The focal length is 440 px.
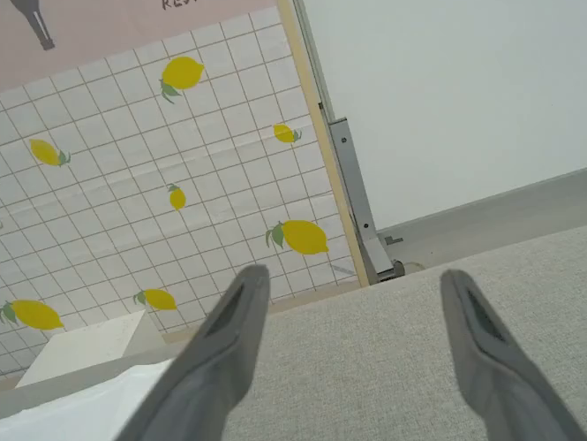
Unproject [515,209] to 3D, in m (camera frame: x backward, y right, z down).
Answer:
(-1.070, 0.572, -0.028)

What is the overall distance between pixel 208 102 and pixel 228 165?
0.385 feet

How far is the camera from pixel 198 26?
2.433 feet

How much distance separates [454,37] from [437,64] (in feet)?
0.207

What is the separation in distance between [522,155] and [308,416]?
3.161 feet

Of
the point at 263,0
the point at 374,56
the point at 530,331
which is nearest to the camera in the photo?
the point at 530,331

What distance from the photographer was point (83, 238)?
0.899 meters

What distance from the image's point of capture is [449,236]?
1.064m

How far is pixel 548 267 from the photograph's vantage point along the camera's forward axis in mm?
330

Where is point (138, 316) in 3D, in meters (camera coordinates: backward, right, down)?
(-0.949, -0.325, 0.205)

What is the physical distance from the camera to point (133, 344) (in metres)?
0.876

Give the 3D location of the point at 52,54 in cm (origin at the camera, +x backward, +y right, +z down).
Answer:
(-76.3, -39.4, -27.3)

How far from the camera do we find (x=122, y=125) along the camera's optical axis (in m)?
0.808

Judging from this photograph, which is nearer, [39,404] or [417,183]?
[39,404]

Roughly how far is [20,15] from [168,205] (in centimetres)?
37.9

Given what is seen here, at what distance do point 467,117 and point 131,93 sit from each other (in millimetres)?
701

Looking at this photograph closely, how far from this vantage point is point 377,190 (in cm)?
105.1

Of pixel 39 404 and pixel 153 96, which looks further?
pixel 153 96

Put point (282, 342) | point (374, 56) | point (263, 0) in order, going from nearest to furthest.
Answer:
1. point (282, 342)
2. point (263, 0)
3. point (374, 56)

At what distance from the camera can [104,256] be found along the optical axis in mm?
916

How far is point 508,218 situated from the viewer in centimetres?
104.6

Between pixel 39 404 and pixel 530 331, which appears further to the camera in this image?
pixel 39 404

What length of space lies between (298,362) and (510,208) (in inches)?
37.75
